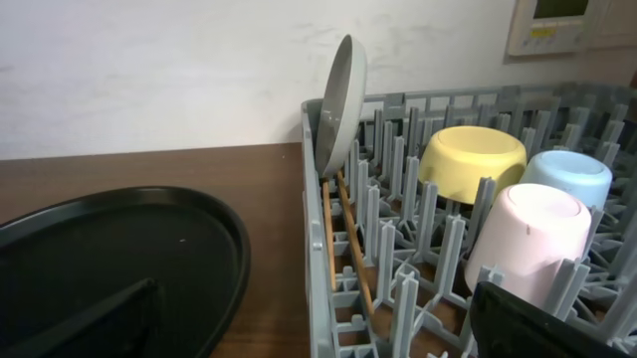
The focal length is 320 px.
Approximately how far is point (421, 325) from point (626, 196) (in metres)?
0.318

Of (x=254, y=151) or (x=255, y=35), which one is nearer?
(x=255, y=35)

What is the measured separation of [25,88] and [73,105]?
0.260ft

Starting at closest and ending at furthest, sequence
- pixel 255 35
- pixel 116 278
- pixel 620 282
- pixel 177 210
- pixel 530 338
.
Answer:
pixel 530 338, pixel 620 282, pixel 116 278, pixel 177 210, pixel 255 35

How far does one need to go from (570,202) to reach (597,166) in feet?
0.237

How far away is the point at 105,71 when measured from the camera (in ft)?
1.829

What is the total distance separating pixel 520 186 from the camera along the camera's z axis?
246 millimetres

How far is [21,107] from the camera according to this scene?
0.587 meters

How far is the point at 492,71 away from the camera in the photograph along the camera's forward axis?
56.1 cm

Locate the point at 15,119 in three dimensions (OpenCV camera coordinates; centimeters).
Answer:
(-56.1, -10.9, 59.9)

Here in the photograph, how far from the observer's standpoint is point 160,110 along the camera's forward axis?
59.4cm

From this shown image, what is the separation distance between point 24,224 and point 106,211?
0.292 feet

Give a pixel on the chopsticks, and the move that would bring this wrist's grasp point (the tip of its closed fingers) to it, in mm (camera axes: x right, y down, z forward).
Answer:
(353, 239), offset (40, 29, 242)

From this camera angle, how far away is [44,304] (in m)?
0.314

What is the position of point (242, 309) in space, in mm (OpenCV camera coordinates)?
(-67, 122, 297)

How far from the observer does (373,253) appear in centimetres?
31.7

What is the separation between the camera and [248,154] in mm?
594
